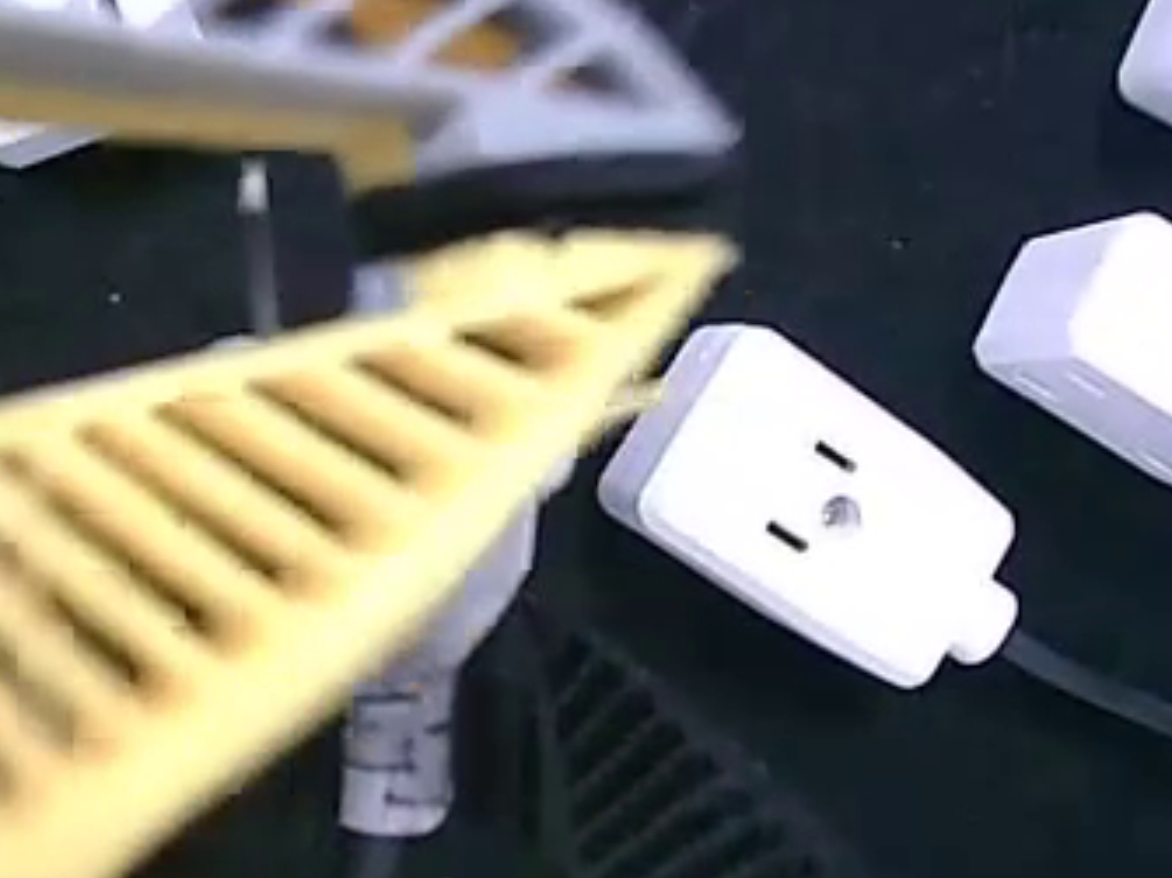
Given that the white plug won't move, must the white outlet socket go left or right to reach it?
A: right
B: left
B
Is the white outlet socket too wide for the fingers, given they open to 4 cm?
A: Yes
B: No
B
The white outlet socket doesn't move. Which direction in the frame, up or down, does the white plug have to travel to reach it?
A: up
B: down
A
to bring the white outlet socket to the white plug, closer to camera or farther from camera?
A: closer
B: farther
A
